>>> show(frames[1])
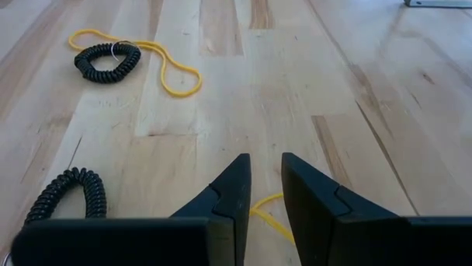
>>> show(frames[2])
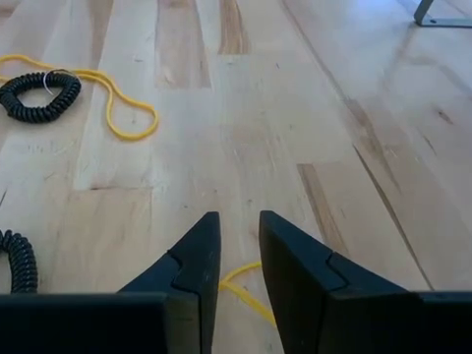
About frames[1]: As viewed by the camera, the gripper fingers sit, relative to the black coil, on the right.
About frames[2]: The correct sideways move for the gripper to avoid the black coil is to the right.
